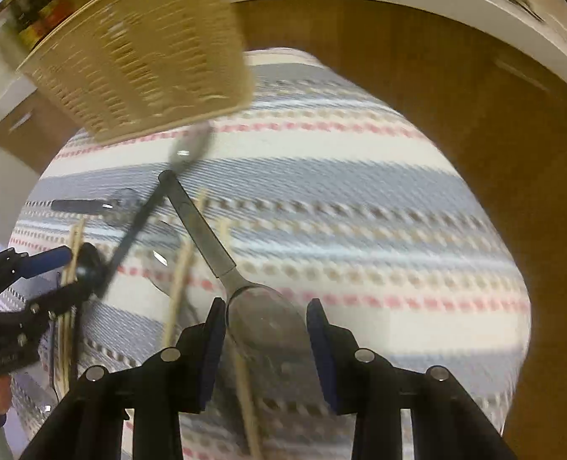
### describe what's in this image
A black gripper reaches for a dark-handled spoon among other utensils on a striped cloth, with a tan basket behind, on a brown wooden surface.

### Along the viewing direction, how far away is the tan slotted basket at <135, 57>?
0.133 m

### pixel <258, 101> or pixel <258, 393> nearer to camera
pixel <258, 393>

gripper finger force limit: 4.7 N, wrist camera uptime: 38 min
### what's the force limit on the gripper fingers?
The gripper finger force limit is 4.7 N.

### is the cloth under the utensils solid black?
no, it's striped

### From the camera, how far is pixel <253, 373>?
0.137 m

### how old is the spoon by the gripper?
can't tell from the photo

